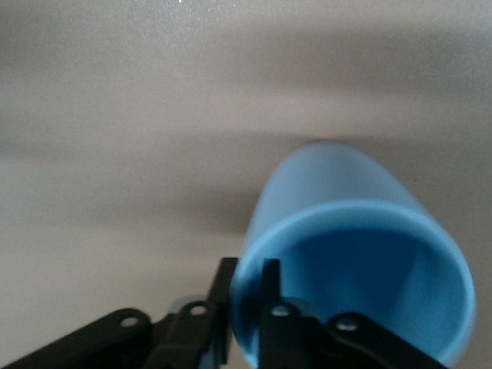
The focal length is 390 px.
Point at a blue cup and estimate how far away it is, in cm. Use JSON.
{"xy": [359, 248], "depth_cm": 20.9}
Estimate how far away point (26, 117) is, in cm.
21.9
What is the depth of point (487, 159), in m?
0.218
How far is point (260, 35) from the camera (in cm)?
20.2
